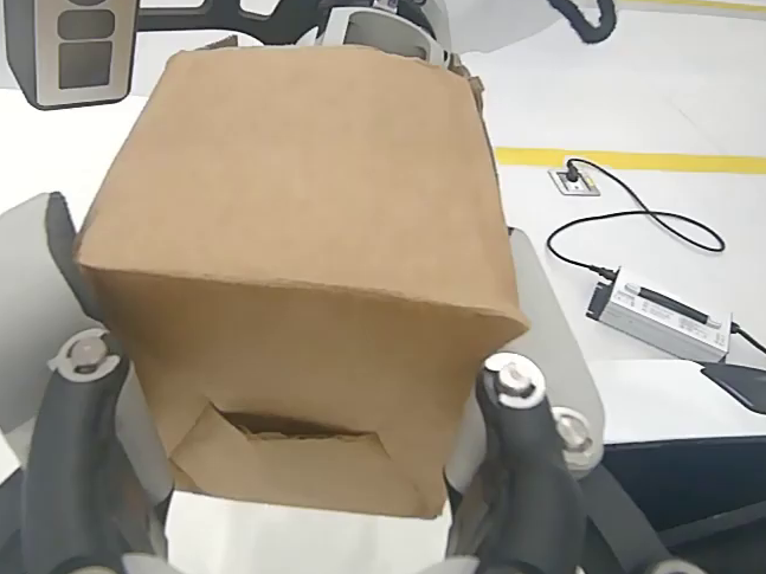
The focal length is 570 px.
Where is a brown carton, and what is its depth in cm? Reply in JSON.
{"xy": [293, 250], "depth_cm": 9.7}
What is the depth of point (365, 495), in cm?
12.8
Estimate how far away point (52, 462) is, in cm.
7.4
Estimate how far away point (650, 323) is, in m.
1.192
